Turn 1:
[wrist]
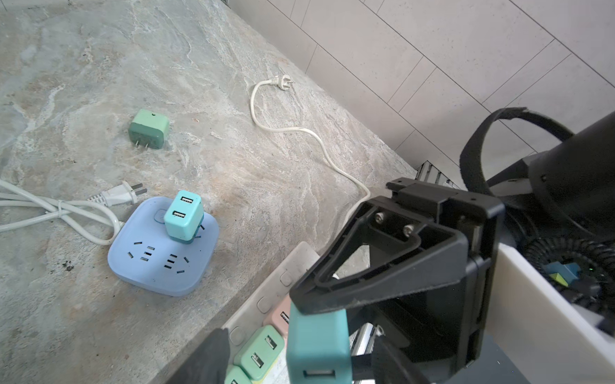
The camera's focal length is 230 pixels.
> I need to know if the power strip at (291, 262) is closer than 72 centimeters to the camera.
yes
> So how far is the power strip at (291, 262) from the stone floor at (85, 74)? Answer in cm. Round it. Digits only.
42
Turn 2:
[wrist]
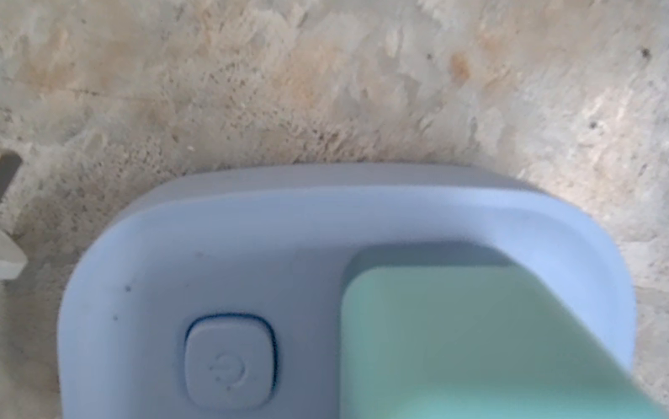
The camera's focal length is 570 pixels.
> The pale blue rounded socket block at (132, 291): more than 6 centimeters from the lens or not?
yes
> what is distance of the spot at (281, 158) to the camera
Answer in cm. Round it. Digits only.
12
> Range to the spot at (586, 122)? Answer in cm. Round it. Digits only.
12
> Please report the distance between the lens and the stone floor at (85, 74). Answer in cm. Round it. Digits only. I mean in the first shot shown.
37
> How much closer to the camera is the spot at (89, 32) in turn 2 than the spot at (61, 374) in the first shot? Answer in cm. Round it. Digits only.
9
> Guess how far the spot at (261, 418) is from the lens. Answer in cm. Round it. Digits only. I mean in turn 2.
9
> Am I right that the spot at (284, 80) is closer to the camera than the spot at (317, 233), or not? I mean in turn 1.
no
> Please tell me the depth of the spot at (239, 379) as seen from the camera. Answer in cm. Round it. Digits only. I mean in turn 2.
9
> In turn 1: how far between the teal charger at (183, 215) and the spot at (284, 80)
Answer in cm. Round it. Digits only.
40
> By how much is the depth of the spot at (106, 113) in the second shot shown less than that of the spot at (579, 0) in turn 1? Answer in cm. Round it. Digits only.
31
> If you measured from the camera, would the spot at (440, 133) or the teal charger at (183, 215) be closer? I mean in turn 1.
teal charger at (183, 215)
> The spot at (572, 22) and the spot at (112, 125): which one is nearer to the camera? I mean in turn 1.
spot at (112, 125)
